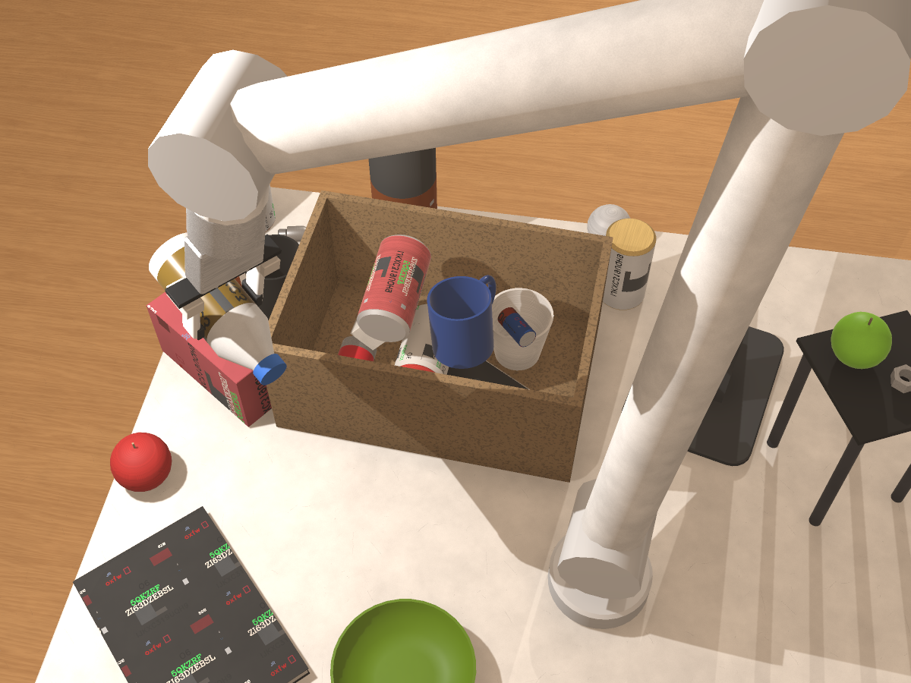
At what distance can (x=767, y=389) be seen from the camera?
147.2cm

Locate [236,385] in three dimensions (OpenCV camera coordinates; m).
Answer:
(-0.266, 0.053, 1.372)

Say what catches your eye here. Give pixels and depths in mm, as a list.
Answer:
- bottle (225, 316): 1070 mm
- nut (899, 381): 1219 mm

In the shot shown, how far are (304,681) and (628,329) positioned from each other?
0.633 metres

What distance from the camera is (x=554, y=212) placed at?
8.786 feet

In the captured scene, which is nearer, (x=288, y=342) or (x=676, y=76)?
(x=676, y=76)

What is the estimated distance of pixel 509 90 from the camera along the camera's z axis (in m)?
0.730

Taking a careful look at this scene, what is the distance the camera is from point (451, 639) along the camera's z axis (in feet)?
4.145

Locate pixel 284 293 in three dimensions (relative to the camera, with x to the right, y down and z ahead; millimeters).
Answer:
(-206, -58, 1361)

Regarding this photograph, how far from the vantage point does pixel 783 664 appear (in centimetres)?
126.3

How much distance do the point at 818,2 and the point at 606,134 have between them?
2263mm

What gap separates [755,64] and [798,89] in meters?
0.029

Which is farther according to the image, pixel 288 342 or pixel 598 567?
pixel 288 342

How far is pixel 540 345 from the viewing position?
1456 mm

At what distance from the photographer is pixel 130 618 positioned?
1282 mm

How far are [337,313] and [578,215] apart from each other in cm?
123.2

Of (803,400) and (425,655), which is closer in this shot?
(425,655)

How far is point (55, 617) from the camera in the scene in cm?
207.8
